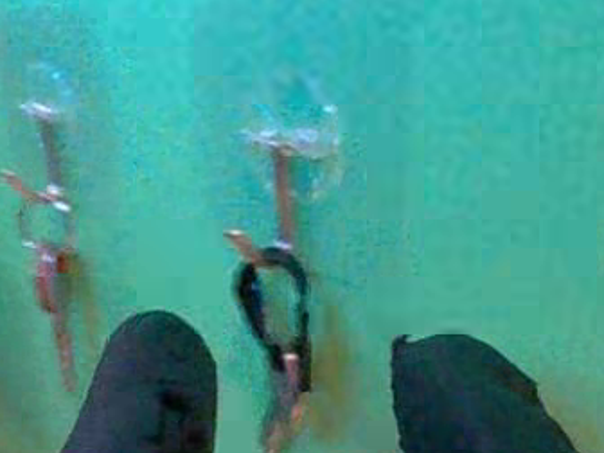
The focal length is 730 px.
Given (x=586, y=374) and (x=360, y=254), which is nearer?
(x=586, y=374)

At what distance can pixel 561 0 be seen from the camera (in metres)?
0.10

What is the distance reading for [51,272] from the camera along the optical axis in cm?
20.6

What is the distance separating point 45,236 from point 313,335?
106 millimetres

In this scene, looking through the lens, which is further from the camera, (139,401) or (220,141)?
(220,141)

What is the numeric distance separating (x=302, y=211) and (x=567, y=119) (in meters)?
0.05

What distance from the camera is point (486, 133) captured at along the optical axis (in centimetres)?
11.3

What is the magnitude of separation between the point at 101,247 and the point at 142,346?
114mm

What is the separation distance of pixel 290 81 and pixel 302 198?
22mm

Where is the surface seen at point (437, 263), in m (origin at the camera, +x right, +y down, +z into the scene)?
(0.023, 0.006, 0.125)

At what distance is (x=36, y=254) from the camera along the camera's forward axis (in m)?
0.21

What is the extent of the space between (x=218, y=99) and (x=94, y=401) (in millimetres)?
85

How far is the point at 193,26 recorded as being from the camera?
0.15m

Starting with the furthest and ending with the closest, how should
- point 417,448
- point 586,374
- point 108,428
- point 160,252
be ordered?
point 160,252 → point 586,374 → point 417,448 → point 108,428

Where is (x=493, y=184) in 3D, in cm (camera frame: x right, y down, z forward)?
(2.9, -0.6, 11.4)

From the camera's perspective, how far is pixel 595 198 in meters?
0.10

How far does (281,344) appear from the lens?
0.15 meters

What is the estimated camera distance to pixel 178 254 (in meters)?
0.17

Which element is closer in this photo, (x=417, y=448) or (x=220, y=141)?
(x=417, y=448)

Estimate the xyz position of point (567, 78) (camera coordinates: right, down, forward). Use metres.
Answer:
(0.036, -0.020, 0.103)

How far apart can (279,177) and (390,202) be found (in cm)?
2.6

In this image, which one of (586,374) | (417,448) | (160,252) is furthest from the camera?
(160,252)

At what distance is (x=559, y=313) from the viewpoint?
0.369 ft
